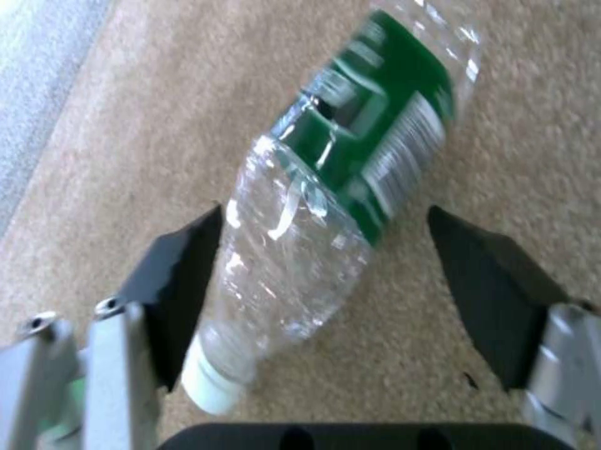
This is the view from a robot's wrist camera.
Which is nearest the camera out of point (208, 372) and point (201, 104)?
Point (208, 372)
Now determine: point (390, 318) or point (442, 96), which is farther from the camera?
Point (390, 318)
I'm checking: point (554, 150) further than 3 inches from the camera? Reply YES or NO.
YES
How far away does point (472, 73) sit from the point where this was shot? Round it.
Roughly 6 inches
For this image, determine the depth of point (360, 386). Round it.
Roughly 6 inches
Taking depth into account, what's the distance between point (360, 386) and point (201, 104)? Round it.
Roughly 9 inches
